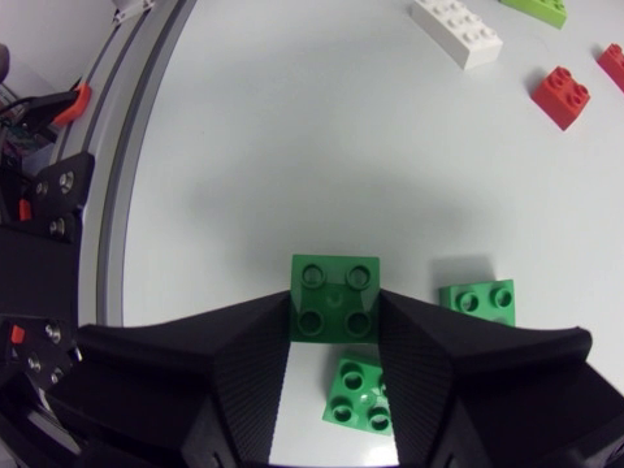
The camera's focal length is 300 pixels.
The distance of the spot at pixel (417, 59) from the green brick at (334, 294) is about 15.5 cm.
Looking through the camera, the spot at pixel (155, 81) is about 19.0 cm away.
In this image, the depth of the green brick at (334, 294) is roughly 10.6 cm.
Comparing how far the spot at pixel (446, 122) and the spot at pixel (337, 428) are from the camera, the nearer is the spot at pixel (337, 428).
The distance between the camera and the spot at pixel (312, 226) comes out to 14.8 cm.
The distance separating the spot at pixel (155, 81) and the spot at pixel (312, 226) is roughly 17.8 cm.
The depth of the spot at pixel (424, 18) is 15.3 cm.
